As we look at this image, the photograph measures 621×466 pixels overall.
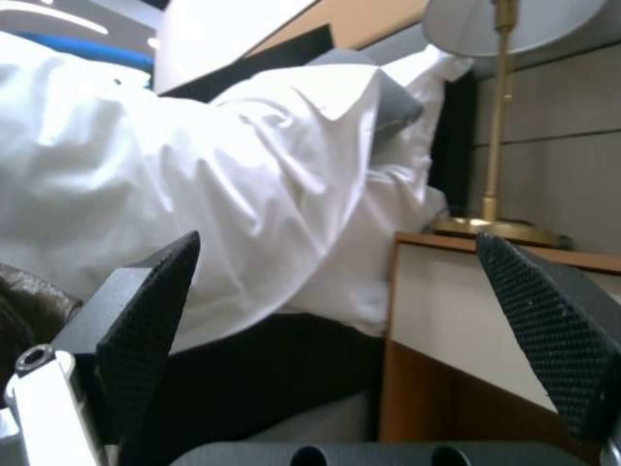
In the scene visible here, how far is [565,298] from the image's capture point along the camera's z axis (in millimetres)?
80

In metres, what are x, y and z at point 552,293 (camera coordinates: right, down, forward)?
(0.065, 0.012, 0.084)

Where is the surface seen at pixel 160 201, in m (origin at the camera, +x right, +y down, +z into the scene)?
(-0.102, -0.016, 0.211)

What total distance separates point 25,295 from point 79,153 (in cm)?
7.3

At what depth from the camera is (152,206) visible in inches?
8.21

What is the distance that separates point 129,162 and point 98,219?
0.109 feet

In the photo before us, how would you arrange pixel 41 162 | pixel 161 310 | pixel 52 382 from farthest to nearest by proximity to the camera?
1. pixel 41 162
2. pixel 161 310
3. pixel 52 382

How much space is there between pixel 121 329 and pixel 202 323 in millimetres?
183

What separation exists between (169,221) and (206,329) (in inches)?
2.92

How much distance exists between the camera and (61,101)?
7.75 inches

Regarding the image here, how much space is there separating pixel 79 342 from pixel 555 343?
0.12 metres

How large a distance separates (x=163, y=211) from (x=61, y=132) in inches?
2.67

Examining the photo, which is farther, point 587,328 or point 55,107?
point 55,107

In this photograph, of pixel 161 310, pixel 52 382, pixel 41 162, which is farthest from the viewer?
pixel 41 162

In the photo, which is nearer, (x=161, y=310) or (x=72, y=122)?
(x=161, y=310)

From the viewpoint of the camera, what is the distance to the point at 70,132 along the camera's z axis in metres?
0.20

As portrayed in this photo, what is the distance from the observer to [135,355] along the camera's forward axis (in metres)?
0.08

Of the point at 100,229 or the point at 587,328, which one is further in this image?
the point at 100,229

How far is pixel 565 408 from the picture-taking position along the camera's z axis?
0.08 m

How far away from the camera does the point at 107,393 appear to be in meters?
0.07

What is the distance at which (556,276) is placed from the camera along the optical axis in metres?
0.09

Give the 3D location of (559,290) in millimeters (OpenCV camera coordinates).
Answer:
(65, 11, 82)

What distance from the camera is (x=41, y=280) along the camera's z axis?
195mm
